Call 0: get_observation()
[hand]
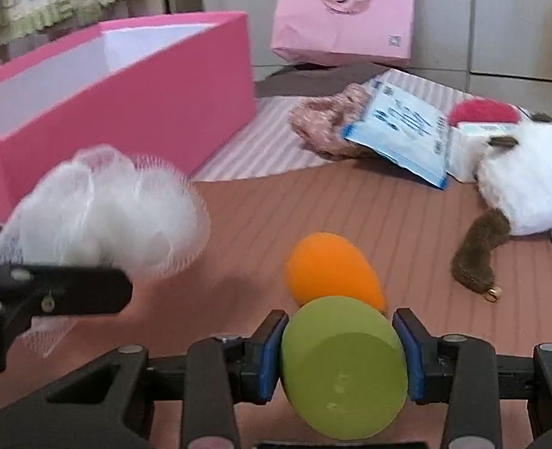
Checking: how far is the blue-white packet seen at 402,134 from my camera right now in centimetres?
32.5

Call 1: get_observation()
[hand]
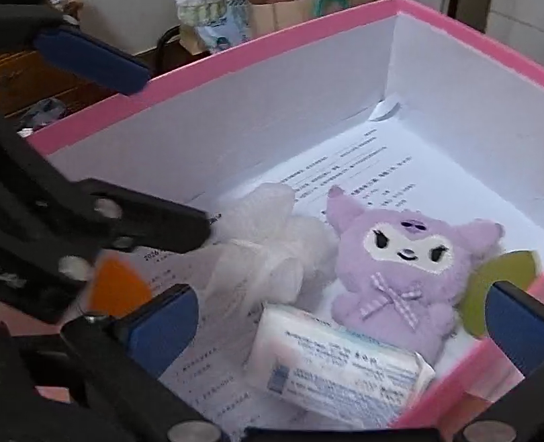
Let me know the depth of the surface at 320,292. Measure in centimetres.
28.1

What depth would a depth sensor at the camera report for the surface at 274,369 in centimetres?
23.7

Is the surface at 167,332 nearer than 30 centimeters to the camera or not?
Yes

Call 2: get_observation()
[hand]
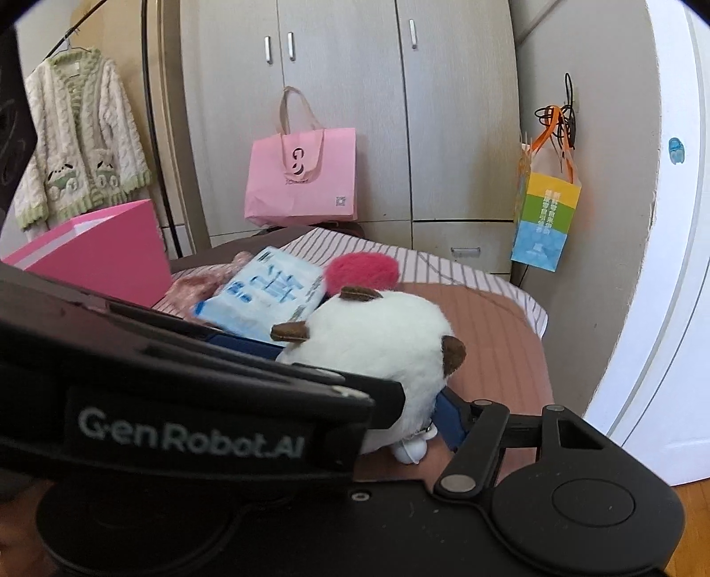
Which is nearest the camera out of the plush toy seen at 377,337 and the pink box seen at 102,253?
plush toy

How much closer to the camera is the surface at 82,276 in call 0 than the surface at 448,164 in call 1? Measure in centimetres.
21.8

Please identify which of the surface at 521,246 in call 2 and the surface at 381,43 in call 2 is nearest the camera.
surface at 521,246 in call 2

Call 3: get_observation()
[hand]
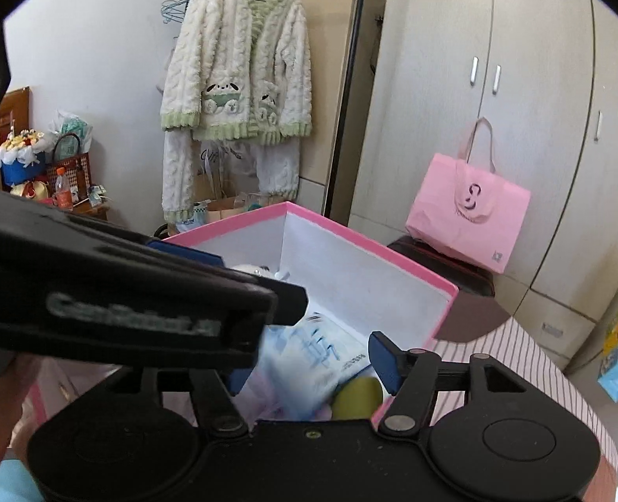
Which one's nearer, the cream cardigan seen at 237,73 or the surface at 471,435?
surface at 471,435

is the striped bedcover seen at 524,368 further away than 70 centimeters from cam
No

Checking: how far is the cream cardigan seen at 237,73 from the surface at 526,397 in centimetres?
101.2

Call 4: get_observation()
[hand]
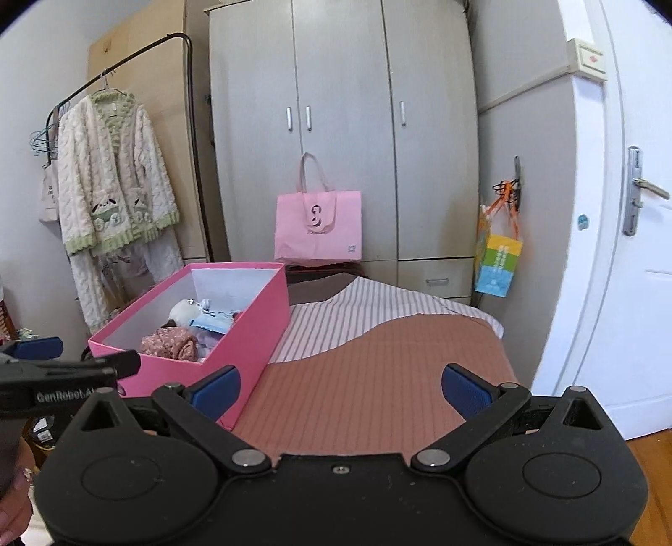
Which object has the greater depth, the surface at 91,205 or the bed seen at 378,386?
surface at 91,205

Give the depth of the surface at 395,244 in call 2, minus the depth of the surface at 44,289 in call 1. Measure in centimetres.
93.5

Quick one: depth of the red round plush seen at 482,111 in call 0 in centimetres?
34.1

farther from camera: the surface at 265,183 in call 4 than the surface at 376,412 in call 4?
Yes

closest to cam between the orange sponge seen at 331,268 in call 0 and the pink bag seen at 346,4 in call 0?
orange sponge

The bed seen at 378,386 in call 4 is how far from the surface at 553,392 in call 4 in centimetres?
69.2

